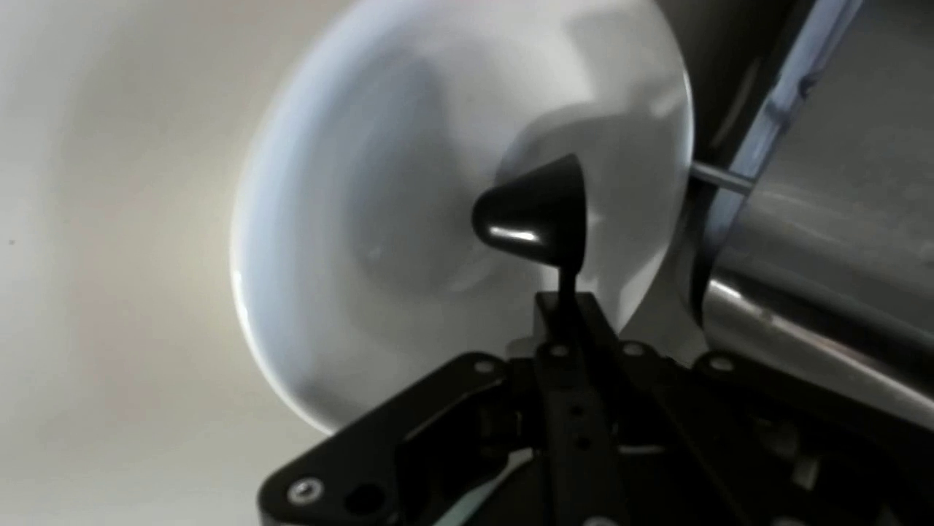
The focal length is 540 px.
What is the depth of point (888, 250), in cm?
13.8
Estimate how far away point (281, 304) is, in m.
0.118
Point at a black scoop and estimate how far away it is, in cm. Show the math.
Location: (536, 220)
Opposite edges: (518, 177), (571, 296)
Size in pixels = √((571 − 518)² + (296 − 177)²) = 130 px
Actual size ≈ 3.9 cm
Depth = focal length × actual size / size in pixels = 540 × 3.9 / 130 = 16.2 cm
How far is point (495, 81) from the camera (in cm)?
15.2
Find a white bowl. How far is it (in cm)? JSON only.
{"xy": [394, 351], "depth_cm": 16.5}
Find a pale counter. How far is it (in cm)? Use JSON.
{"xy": [131, 291], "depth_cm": 12.9}
